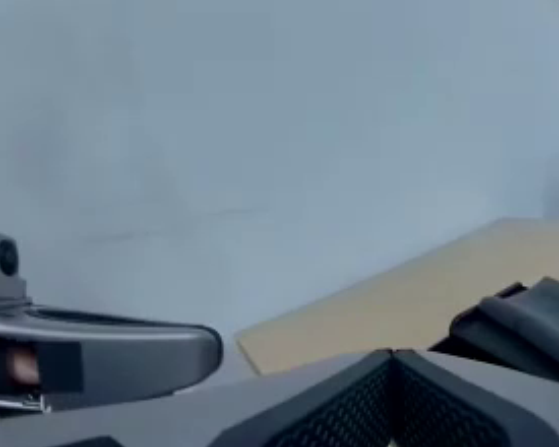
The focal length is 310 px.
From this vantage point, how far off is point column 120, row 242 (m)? 0.528 m
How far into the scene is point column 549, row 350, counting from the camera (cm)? 20.0 cm
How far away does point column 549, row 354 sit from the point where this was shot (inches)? 7.8 in
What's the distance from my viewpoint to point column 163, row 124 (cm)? 53.4 cm
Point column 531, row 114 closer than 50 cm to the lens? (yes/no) no
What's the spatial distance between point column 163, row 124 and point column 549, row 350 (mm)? 622 mm
